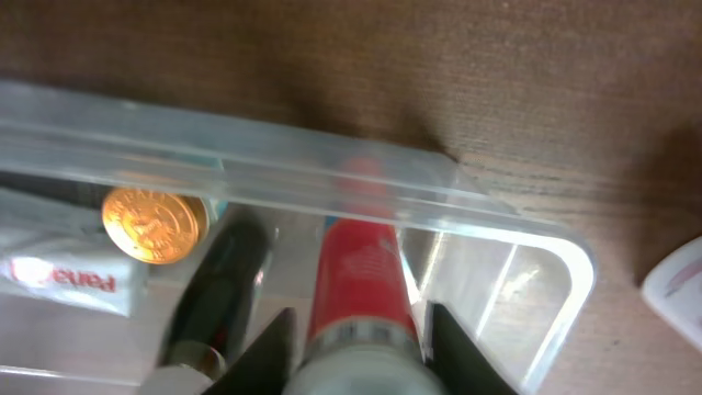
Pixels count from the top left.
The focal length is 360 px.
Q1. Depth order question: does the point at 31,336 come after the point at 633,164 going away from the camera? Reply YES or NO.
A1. YES

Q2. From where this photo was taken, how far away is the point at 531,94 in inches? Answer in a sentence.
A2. That's 7.2 inches.

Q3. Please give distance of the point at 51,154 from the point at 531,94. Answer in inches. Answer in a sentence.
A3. That's roughly 7.8 inches.

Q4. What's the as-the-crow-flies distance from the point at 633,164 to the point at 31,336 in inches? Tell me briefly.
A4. Estimated: 15.9 inches.

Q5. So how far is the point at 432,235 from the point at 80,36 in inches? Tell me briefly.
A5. About 8.3 inches.

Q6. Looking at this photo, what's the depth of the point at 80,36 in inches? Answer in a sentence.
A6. The camera is 6.6 inches from the point at 80,36.

